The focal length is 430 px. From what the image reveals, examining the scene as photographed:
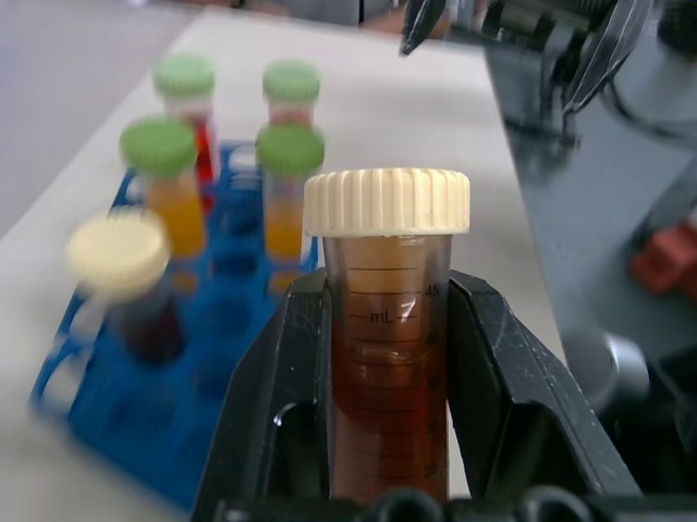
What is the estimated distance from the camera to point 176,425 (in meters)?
0.187

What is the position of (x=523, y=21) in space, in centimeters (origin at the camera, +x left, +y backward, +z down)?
(-8.7, -21.2, -12.1)

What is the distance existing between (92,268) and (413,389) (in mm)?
127

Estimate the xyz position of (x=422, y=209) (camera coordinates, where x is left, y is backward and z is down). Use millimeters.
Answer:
(-13, -75, -9)

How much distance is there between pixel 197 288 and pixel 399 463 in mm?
186

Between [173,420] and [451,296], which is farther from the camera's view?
[173,420]

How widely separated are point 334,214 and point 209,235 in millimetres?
209

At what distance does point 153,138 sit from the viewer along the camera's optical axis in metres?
0.207

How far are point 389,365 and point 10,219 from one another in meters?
0.356

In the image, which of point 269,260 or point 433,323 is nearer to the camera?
point 433,323

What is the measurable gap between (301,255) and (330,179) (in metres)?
0.183

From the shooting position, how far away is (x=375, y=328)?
80mm

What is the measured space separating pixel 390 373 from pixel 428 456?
0.065ft

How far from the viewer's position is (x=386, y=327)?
8.0 centimetres

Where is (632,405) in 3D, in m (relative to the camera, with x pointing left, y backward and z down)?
(-0.244, -0.364, 0.124)

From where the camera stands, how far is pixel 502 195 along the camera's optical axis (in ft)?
1.338

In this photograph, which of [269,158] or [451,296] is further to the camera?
[269,158]

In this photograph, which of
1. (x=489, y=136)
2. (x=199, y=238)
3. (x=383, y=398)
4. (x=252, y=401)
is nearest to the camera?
(x=252, y=401)

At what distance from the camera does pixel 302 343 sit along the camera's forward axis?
0.223ft

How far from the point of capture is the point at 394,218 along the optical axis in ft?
0.243

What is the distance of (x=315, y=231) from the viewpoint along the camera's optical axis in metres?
0.083

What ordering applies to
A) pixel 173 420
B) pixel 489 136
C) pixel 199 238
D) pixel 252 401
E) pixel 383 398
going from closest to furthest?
pixel 252 401
pixel 383 398
pixel 173 420
pixel 199 238
pixel 489 136

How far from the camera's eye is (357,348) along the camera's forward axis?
0.082 meters
